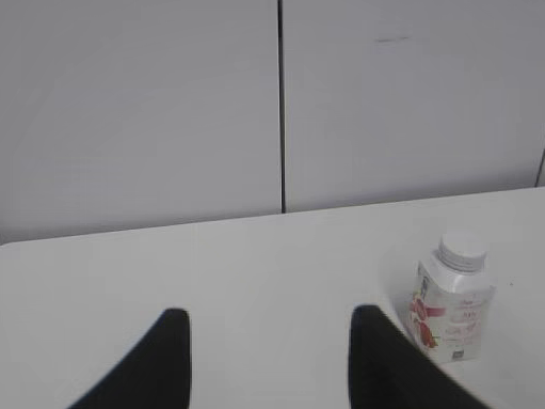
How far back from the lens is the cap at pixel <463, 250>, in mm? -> Its depth is about 403 mm.
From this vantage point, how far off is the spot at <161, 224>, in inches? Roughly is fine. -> Close to 25 in.
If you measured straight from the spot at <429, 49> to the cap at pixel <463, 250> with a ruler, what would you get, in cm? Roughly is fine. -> My estimate is 27 cm.
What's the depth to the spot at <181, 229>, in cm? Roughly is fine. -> 61 cm.
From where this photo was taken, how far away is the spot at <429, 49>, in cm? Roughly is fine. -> About 57 cm.
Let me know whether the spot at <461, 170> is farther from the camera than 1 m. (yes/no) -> no
